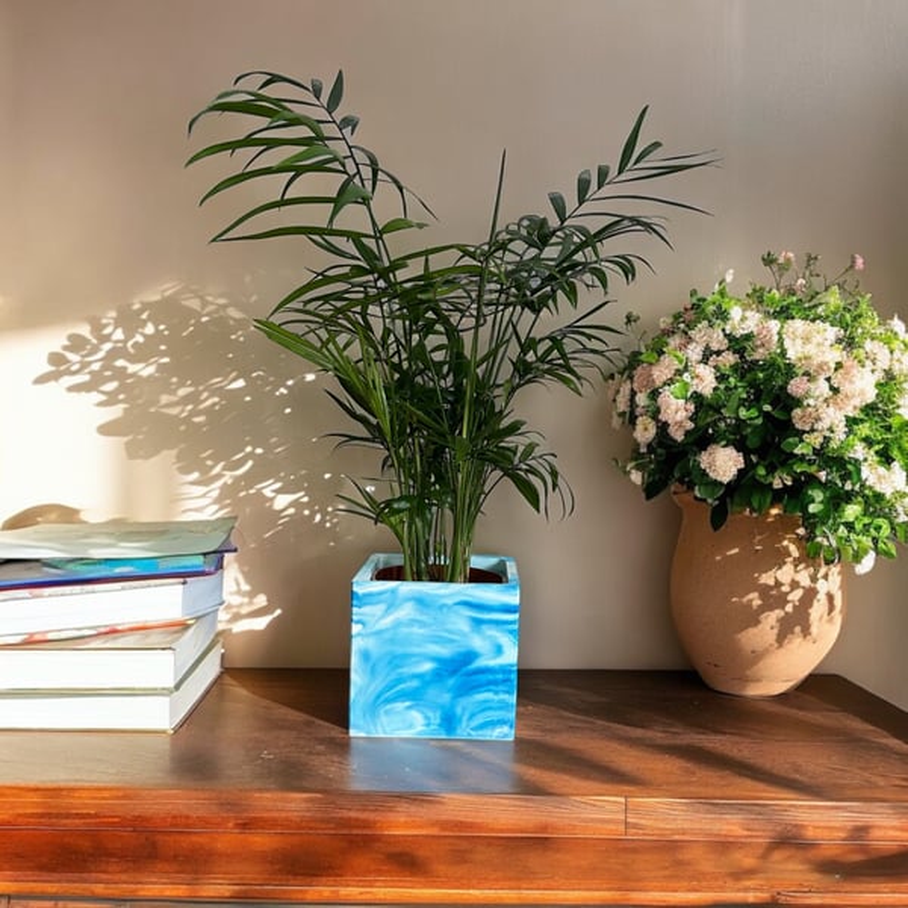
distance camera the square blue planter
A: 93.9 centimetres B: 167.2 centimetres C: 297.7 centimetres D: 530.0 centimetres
A

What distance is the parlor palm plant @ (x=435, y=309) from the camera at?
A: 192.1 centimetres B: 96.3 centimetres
B

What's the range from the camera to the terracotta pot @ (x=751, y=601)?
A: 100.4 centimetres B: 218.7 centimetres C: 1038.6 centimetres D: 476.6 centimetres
A

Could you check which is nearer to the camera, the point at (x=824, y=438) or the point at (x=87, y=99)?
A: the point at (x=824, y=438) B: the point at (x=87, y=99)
A

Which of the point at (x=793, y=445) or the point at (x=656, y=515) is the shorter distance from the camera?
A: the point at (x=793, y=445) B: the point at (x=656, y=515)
A

